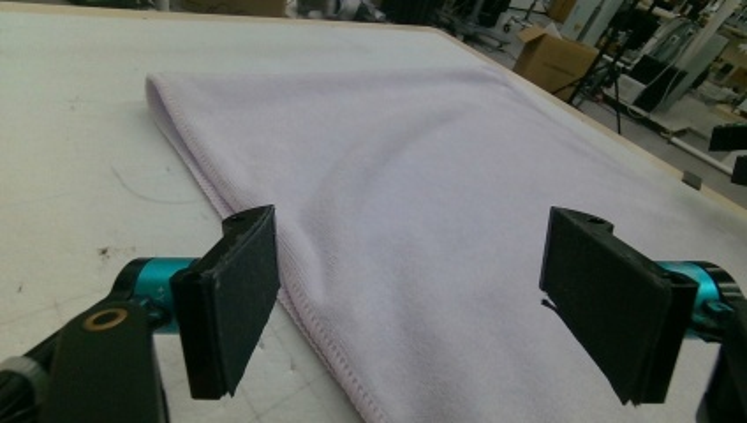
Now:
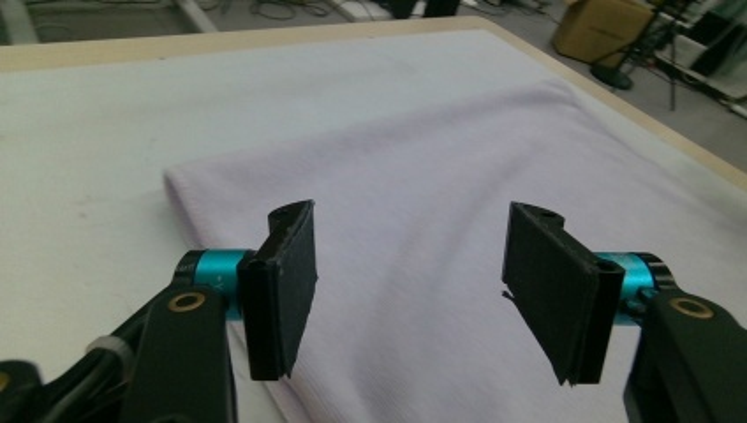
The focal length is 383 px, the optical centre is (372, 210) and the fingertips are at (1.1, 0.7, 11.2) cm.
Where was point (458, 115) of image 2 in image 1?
[403, 81]
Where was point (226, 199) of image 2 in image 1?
[200, 102]
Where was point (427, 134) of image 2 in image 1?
[374, 89]
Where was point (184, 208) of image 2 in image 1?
[162, 102]
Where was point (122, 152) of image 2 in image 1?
[108, 72]
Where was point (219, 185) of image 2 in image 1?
[194, 91]
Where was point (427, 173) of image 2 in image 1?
[372, 112]
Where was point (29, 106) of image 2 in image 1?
[25, 35]
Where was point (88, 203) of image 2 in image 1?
[77, 101]
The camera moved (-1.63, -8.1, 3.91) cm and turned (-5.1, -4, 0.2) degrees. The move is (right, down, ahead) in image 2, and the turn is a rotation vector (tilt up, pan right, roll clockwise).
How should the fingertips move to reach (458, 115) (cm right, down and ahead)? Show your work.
In image 1: (403, 81)
Lens distortion: small
Corrected for the turn = (403, 81) rotated by (5.1, 4, -0.2) degrees = (431, 40)
Disparity in y = 40 − 115 = -75 px
Pixels from centre = 40 − 210 = -170 px
Depth = (focal length × move down − pixels from centre × move ahead) ÷ disparity = (383 × (-8.1) − (-170) × 3.91) ÷ (-75) = (-3102.3 − (-664.7)) ÷ (-75) = -2437.6 ÷ (-75) = 32.5 cm
Right of the camera = (x − centre x) × depth ÷ focal length = (458 − 372) × 32.5 ÷ 383 = 7.3 cm
Down from the camera = (y − centre y) × depth ÷ focal length = (115 − 210) × 32.5 ÷ 383 = -8.1 cm
Offset = (right, down, depth) − fingertips = (7.3, -8.1, 32.5) − (1.1, 0.7, 11.2) = (6.2, -8.8, 21.3) cm
If I closed now, would that point be between the fingertips? no
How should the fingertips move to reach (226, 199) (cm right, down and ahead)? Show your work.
In image 1: (200, 102)
Lens distortion: small
Corrected for the turn = (200, 102) rotated by (5.1, 4, -0.2) degrees = (226, 68)
Disparity in y = 68 − 199 = -131 px
Pixels from centre = 68 − 210 = -142 px
Depth = (focal length × move down − pixels from centre × move ahead) ÷ disparity = (383 × (-8.1) − (-142) × 3.91) ÷ (-131) = (-3102.3 − (-555.22)) ÷ (-131) = -2547.08 ÷ (-131) = 19.4 cm
Right of the camera = (x − centre x) × depth ÷ focal length = (226 − 372) × 19.4 ÷ 383 = -7.4 cm
Down from the camera = (y − centre y) × depth ÷ focal length = (199 − 210) × 19.4 ÷ 383 = -0.6 cm
Offset = (right, down, depth) − fingertips = (-7.4, -0.6, 19.4) − (1.1, 0.7, 11.2) = (-8.5, -1.3, 8.2) cm
If I closed now, would that point be between the fingertips? no
